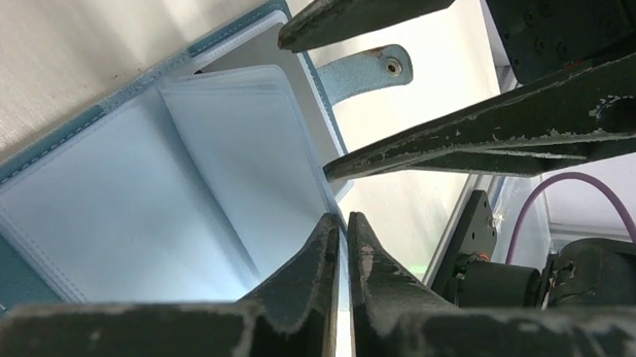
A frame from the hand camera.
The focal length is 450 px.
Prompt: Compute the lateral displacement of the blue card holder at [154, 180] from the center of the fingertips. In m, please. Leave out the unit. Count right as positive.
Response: -0.064

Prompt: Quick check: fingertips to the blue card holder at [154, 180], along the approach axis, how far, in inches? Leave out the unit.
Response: 0.5

